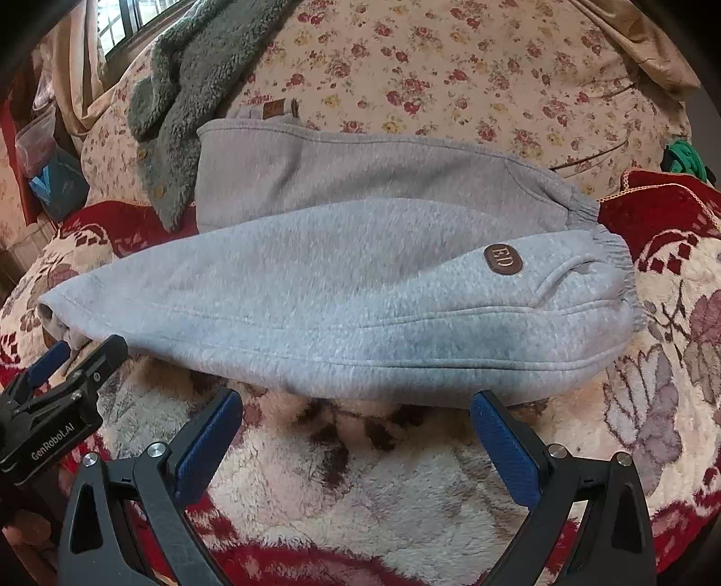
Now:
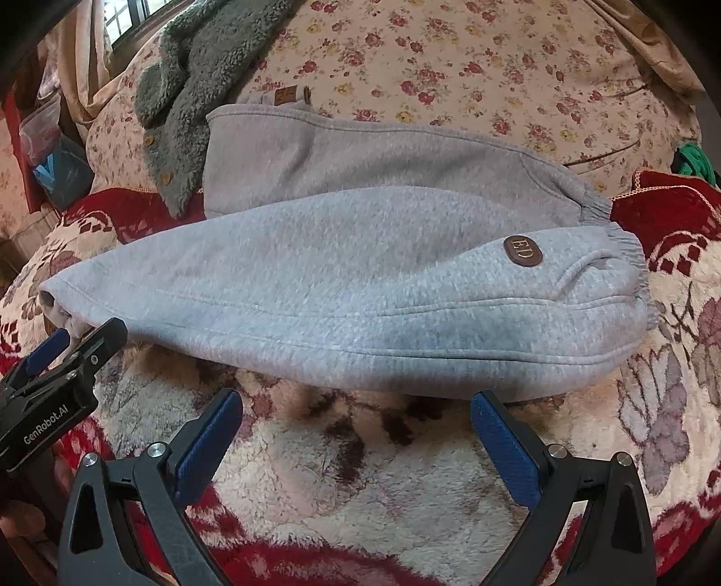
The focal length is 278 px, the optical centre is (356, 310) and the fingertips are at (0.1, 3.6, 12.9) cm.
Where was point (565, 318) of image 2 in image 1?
[545, 325]
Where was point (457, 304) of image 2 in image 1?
[436, 315]
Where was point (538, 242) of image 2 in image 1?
[519, 250]
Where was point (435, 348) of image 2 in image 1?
[412, 358]
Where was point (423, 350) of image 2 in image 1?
[400, 360]
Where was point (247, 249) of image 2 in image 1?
[237, 263]
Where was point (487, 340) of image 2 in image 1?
[465, 349]
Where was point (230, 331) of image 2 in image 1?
[220, 344]
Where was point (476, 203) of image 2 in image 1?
[459, 213]
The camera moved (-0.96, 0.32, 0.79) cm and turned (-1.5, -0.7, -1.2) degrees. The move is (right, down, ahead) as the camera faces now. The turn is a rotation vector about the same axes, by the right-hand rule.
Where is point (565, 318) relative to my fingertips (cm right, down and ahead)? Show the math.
Same point in image 1: (545, 325)
Lens distortion: too large to triangulate
Depth ≈ 13.9 cm
Right of the camera ≈ 13.3 cm
Down from the camera ≈ 0.5 cm
From the fingertips = (right, down, depth) − fingertips = (13.3, 0.5, 13.9) − (0.1, 3.6, 12.9) = (13.2, -3.1, 1.0) cm
If I closed now, would that point be between the fingertips? no
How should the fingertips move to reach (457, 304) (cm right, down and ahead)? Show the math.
Same point in image 1: (436, 315)
Lens distortion: too large to triangulate
Depth ≈ 16.5 cm
Right of the camera ≈ 6.3 cm
Down from the camera ≈ -0.4 cm
From the fingertips = (right, down, depth) − fingertips = (6.3, -0.4, 16.5) − (0.1, 3.6, 12.9) = (6.2, -4.0, 3.6) cm
If I closed now, would that point be between the fingertips? no
